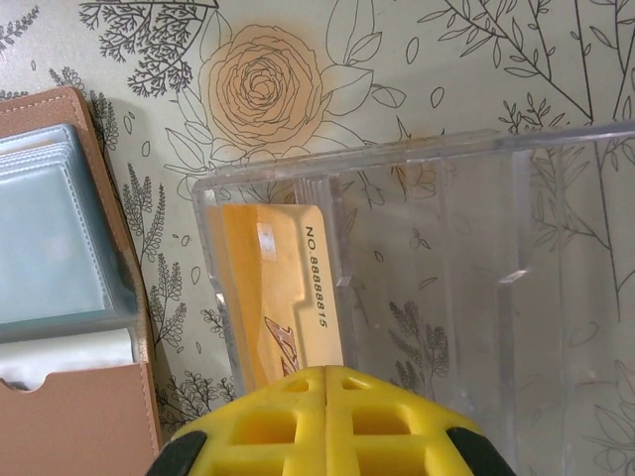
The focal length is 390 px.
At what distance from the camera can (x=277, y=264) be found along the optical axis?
0.335 feet

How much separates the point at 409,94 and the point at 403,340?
0.082 meters

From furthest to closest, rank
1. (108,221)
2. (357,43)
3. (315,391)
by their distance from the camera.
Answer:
1. (108,221)
2. (357,43)
3. (315,391)

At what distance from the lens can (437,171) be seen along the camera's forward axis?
0.121 m

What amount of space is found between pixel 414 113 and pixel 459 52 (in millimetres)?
21

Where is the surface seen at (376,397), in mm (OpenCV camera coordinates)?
(11, 30, 73)

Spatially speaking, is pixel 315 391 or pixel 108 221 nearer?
pixel 315 391

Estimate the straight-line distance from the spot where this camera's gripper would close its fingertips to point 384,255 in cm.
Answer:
5.1

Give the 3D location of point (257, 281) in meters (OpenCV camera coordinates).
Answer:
(-0.018, 0.013, 0.112)

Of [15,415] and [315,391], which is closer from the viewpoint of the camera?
[315,391]

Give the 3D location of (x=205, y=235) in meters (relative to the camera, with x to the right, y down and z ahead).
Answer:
(-0.041, -0.001, 0.138)

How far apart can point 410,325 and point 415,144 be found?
61 mm

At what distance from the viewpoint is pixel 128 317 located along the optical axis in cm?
14.1

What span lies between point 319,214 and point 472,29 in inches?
3.00

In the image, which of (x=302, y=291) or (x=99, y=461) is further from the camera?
(x=99, y=461)

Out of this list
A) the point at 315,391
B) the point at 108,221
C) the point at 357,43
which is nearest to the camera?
the point at 315,391

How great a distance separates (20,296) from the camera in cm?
13.7

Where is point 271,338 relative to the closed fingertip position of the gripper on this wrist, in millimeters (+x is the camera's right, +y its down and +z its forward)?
(-16, -6, 21)

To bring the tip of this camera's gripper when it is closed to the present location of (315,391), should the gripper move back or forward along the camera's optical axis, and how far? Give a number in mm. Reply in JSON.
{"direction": "back", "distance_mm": 17}

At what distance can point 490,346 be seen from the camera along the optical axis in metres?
0.131

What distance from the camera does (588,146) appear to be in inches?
4.48

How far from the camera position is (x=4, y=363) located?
0.502ft

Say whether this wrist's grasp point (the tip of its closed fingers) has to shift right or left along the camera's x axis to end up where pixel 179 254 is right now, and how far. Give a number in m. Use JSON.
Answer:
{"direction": "left", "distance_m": 0.053}

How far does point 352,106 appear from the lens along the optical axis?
0.121m

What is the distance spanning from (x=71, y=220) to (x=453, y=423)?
5.09 inches

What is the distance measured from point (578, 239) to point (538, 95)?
0.046 metres

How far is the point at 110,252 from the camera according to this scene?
0.137 m
